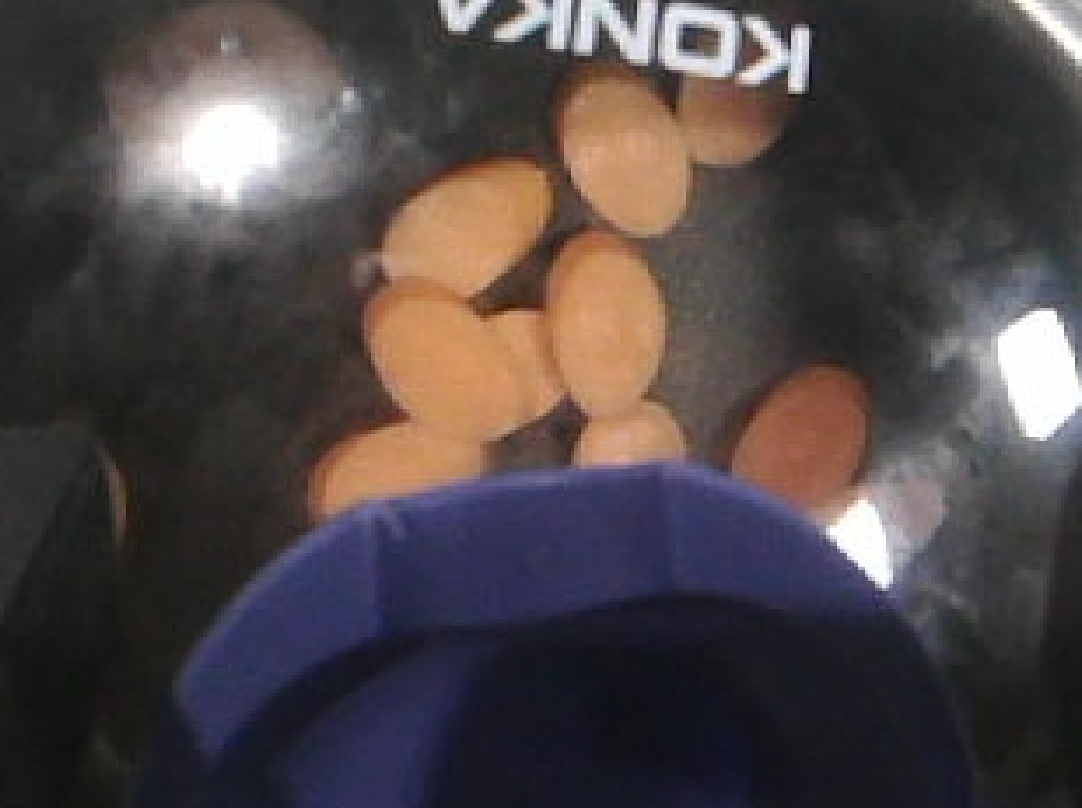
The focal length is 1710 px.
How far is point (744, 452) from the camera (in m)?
0.24
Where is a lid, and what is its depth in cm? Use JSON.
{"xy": [435, 106], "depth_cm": 23.7}
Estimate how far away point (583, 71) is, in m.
0.24
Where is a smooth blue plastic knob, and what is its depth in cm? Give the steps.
Position in the image: (558, 778)
Opposite edges: (141, 774), (971, 774)
Size in pixels = 971 - 141 = 830 px
Real size: about 5.8 cm
Distance from the camera = focal length * real size / size in pixels = 1710 * 5.8 / 830 = 11.9 cm
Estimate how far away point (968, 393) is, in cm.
24.2
